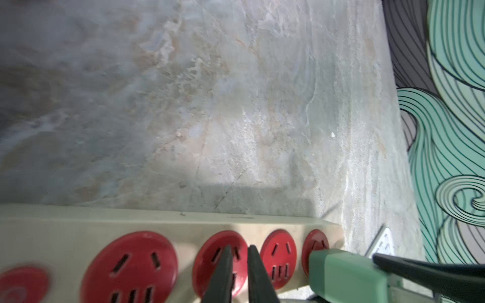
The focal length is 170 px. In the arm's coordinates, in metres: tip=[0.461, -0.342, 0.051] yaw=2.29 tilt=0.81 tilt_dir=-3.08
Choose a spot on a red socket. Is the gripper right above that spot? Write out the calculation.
Red socket: at (203, 264)
Where the gripper would land: (232, 246)
Offset right in the image: about -0.017 m
Offset up in the image: about -0.006 m
Image right, in the arm's axes = (cos(yaw), sin(yaw)) = (cos(2.29), sin(2.29)) = (-0.659, 0.752)
Image up, in the arm's axes = (-sin(yaw), cos(yaw)) = (-0.752, -0.659)
Move = offset right * image right + offset up * image up = -0.017 * (-0.659, 0.752) + (-0.006) * (-0.752, -0.659) = (0.016, -0.009) m
Goal = tip + move = (0.461, -0.342) + (0.016, -0.009) = (0.477, -0.351) m
Distance to move = sqrt(0.016^2 + (-0.009)^2) = 0.018 m
Lined up (within 0.02 m)? 0.018 < 0.02, so yes
